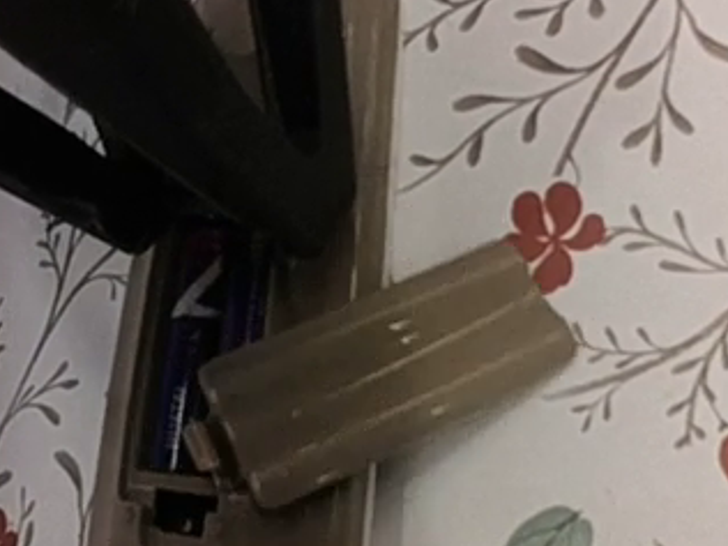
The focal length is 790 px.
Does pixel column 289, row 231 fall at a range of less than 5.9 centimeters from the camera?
no
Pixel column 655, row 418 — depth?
Its depth is about 0.115 meters.
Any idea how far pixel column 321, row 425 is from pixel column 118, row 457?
0.039 meters
